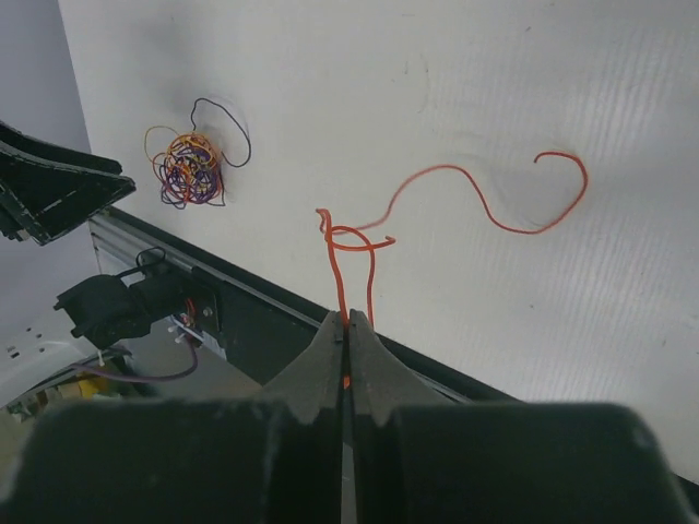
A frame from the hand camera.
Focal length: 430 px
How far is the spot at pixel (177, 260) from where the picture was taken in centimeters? Maybe 61.5 centimeters.
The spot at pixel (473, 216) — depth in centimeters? Looks like 31.2 centimeters.
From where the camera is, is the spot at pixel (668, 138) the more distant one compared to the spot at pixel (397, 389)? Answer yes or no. yes
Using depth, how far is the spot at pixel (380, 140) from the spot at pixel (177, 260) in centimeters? Just about 39.9 centimeters.
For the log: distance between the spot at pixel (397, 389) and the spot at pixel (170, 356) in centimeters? roughly 74.6 centimeters
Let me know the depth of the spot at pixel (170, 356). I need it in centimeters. The spot at pixel (170, 356) sits about 74.1 centimeters away.
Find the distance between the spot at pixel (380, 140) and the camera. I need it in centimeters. Roughly 34.2 centimeters.
